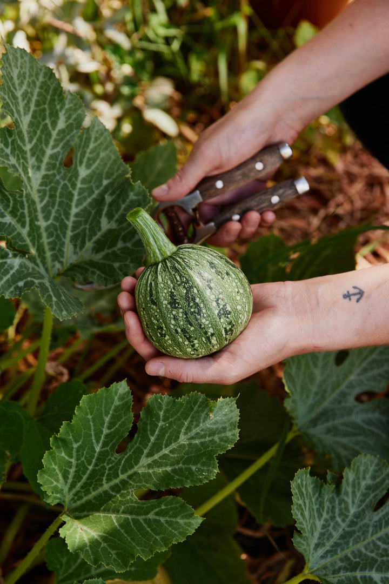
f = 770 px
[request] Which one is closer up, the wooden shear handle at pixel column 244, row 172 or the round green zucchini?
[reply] Checking the wooden shear handle at pixel column 244, row 172 against the round green zucchini, the one with less depth is the round green zucchini.
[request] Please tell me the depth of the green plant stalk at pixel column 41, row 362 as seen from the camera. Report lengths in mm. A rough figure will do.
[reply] The distance from the camera to the green plant stalk at pixel column 41, row 362 comes out to 751 mm.
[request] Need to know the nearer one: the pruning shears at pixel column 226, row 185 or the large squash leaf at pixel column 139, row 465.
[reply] Comparing how far the pruning shears at pixel column 226, row 185 and the large squash leaf at pixel column 139, row 465 are from the camera, the nearer is the large squash leaf.
